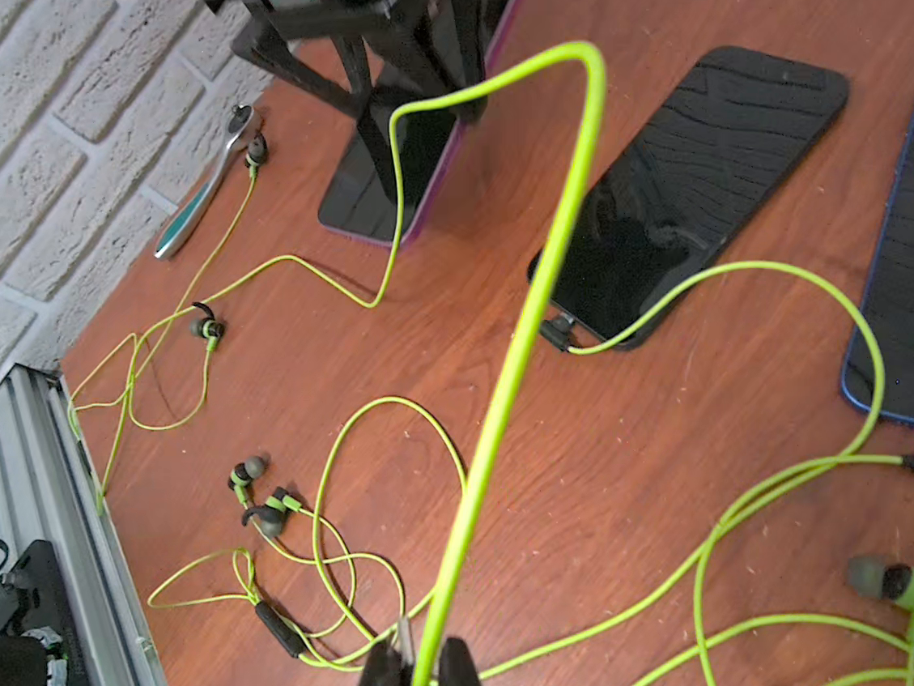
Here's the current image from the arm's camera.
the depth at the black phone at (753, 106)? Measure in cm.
Approx. 25 centimeters
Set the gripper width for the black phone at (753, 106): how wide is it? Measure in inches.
Approx. 3 inches
